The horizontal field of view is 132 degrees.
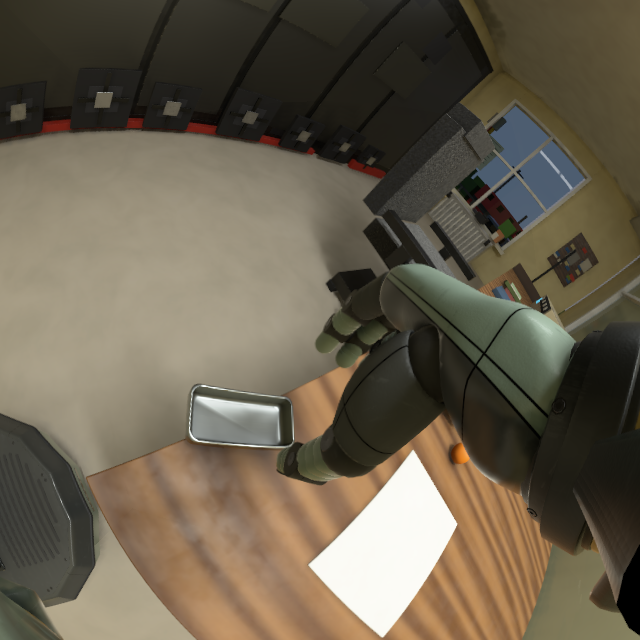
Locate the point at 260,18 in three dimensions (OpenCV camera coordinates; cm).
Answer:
(-43.9, -222.2, 114.2)

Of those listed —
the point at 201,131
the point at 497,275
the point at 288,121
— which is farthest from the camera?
the point at 497,275

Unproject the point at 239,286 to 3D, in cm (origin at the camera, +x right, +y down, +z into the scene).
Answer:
(-40.6, -16.9, 135.9)

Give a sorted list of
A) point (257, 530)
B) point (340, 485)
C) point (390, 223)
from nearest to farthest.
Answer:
1. point (257, 530)
2. point (340, 485)
3. point (390, 223)

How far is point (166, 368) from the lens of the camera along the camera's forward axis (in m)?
0.956

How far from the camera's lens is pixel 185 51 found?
1153 mm

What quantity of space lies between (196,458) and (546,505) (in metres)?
0.295

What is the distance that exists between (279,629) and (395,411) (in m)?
0.335

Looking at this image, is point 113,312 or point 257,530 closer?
point 257,530

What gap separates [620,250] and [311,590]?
542.6cm

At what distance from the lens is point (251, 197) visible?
1.789 metres

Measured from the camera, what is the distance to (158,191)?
4.388ft

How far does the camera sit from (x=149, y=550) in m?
0.165

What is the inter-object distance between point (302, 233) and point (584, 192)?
4.633 meters

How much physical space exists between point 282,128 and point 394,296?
2977 mm

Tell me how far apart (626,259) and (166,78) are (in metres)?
6.132

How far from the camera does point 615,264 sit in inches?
100.26

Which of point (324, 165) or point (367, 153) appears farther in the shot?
point (367, 153)

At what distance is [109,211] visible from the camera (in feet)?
3.562

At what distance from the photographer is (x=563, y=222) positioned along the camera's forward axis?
3.079 metres

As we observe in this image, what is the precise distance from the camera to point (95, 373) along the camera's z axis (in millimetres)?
771

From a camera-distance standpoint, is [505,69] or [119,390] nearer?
[119,390]

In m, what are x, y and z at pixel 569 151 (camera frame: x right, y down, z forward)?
(3.993, -2.697, 2.566)
